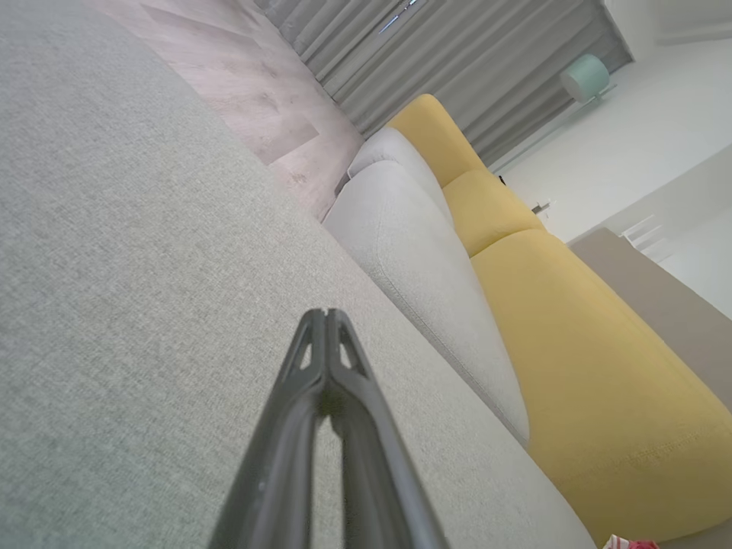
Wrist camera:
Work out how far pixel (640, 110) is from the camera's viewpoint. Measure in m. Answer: 2.47
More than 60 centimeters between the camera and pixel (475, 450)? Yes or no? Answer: No.
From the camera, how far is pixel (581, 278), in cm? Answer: 122
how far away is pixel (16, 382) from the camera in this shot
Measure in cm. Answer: 10
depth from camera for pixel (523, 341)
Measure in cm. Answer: 112
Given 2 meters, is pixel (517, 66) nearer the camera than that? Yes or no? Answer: No.
